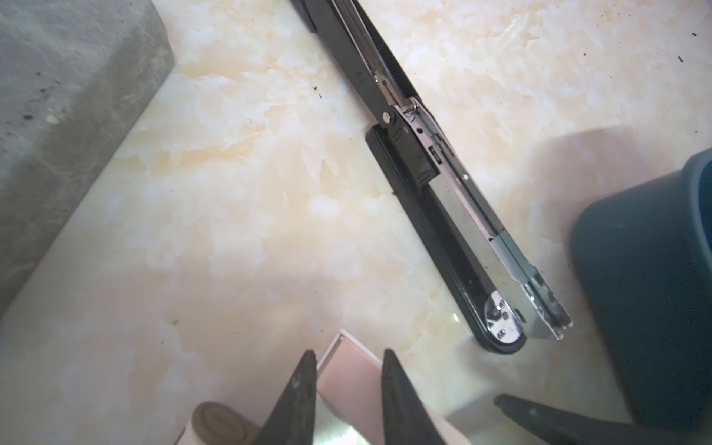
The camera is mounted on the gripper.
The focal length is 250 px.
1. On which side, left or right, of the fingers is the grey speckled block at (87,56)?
Left.
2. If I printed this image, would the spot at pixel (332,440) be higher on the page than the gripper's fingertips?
No.
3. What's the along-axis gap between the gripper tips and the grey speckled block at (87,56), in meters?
0.056 m.
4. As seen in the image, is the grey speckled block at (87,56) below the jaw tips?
No.
